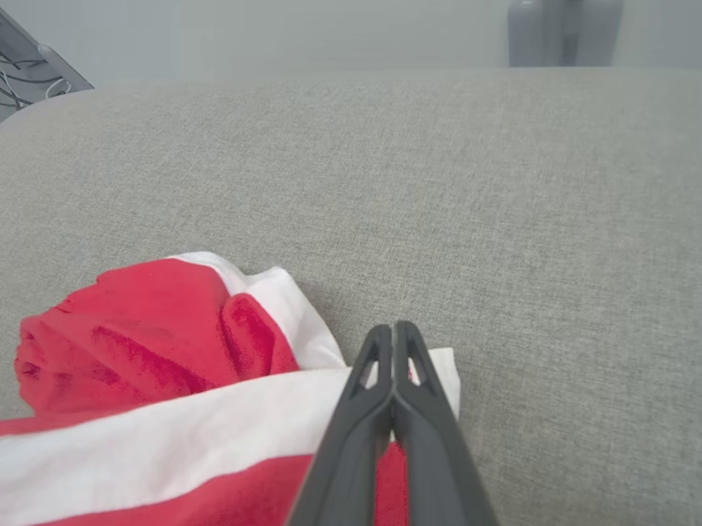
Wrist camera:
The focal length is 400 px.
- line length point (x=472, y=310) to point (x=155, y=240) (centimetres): 18.8
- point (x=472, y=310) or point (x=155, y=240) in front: point (x=472, y=310)
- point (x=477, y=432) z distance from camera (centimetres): 13.5
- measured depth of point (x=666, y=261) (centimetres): 14.4
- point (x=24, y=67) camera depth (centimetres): 125.5
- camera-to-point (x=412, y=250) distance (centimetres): 18.2
